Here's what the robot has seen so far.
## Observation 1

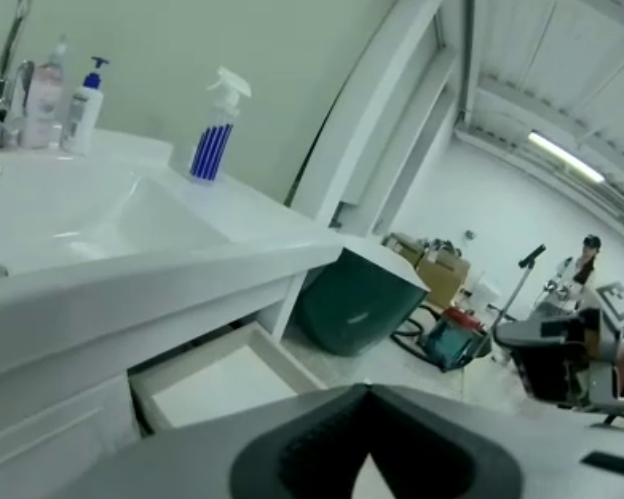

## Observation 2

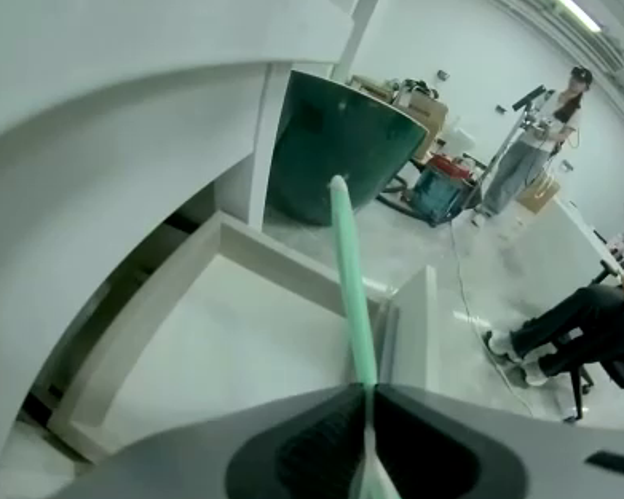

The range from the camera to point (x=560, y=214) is 133 centimeters.
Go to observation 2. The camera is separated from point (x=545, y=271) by 127 centimeters.
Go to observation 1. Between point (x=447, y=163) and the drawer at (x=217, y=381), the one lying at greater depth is point (x=447, y=163).
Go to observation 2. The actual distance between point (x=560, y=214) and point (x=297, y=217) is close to 211 centimeters.
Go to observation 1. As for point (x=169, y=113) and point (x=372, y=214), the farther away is point (x=372, y=214).
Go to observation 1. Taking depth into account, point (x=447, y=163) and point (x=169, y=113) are 391 centimeters apart.
